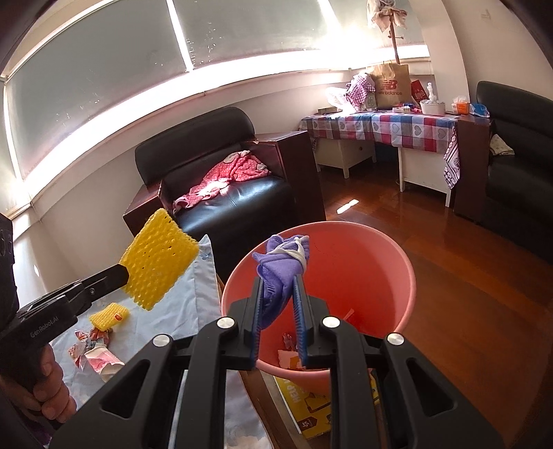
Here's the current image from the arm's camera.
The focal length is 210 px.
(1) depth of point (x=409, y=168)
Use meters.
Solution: 1.127 m
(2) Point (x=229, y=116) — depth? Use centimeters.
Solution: 125.6 cm
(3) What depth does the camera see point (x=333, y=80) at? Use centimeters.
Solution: 164.7 cm
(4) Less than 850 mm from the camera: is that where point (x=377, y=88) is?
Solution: no
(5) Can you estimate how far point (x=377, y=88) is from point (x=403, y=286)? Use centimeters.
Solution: 163.3 cm
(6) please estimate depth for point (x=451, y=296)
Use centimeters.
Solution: 56.6 cm
